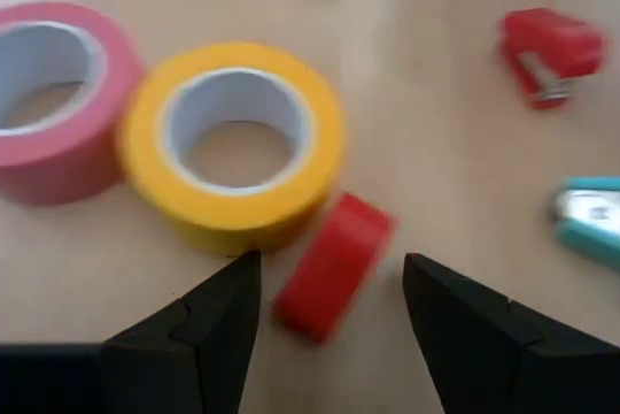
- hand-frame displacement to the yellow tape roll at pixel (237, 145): left: 32 millimeters, up: 31 millimeters and forward: 26 millimeters
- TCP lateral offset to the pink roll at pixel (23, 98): left: 101 millimeters
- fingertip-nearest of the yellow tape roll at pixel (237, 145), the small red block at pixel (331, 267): the small red block
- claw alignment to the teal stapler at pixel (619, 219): right: 82 millimeters and up: 14 millimeters
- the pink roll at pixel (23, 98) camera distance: 120 millimeters
